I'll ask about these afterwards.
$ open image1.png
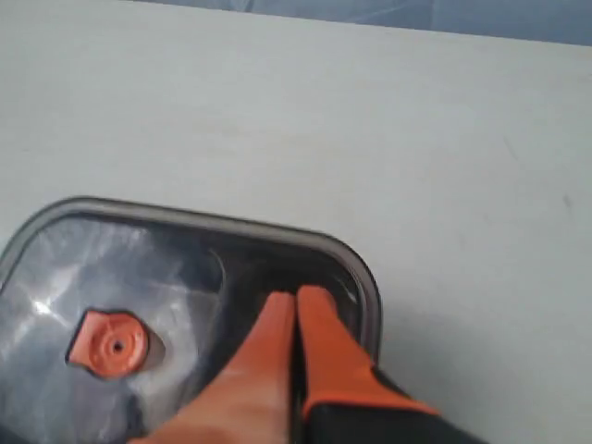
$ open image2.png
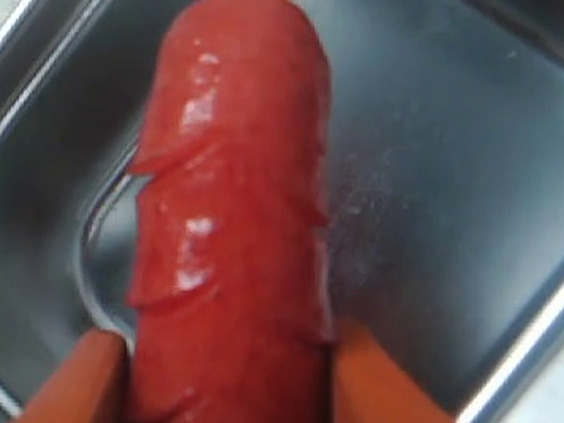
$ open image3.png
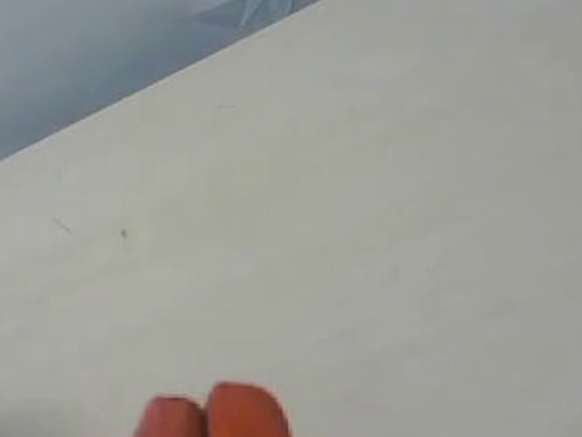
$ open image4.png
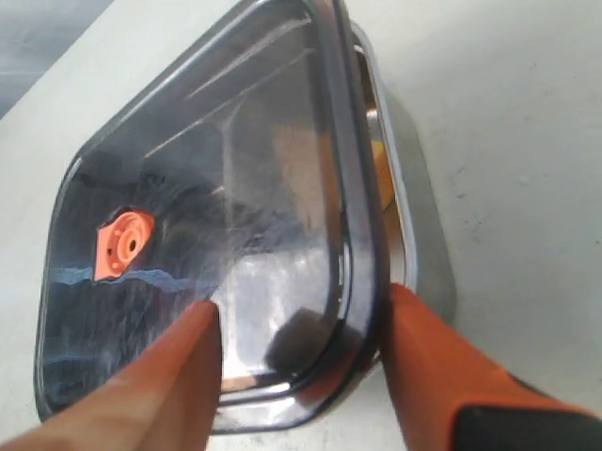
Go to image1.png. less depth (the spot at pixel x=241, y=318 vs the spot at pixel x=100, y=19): the spot at pixel x=241, y=318
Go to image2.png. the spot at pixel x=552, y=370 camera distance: 18.8 cm
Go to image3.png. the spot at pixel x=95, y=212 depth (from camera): 57.6 cm
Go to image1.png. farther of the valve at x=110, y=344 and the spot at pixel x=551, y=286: the spot at pixel x=551, y=286
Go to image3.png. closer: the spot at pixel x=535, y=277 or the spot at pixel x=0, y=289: the spot at pixel x=535, y=277
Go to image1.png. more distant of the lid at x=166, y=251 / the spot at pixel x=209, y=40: the spot at pixel x=209, y=40
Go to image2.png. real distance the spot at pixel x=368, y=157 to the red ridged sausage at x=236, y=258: 10.4 cm
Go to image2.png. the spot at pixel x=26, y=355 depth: 17.1 cm
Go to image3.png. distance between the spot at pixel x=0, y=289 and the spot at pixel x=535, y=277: 30.9 cm
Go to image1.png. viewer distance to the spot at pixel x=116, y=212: 28.5 cm
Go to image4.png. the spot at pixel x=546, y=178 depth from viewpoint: 17.8 cm
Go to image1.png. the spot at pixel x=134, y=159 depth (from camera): 42.0 cm
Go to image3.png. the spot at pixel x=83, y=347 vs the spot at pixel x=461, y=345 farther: the spot at pixel x=83, y=347
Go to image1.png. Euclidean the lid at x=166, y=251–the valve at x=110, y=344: 5.7 cm
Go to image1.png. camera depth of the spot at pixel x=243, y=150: 41.1 cm
